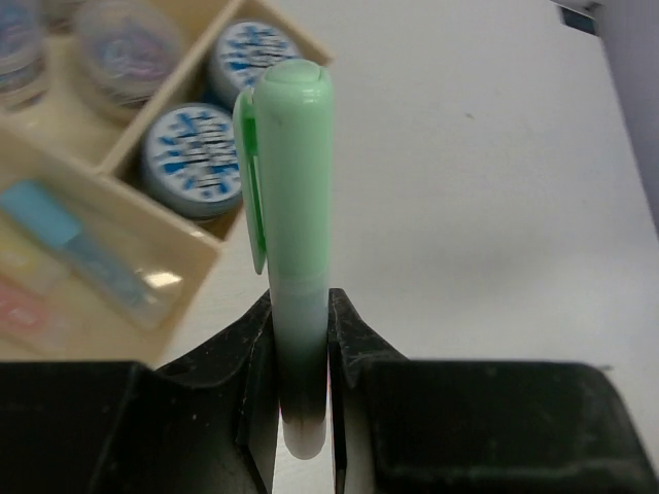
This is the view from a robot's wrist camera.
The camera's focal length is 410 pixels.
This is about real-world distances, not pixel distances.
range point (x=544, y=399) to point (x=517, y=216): 50 cm
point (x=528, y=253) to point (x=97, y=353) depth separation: 23 cm
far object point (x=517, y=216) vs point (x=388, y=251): point (x=517, y=216)
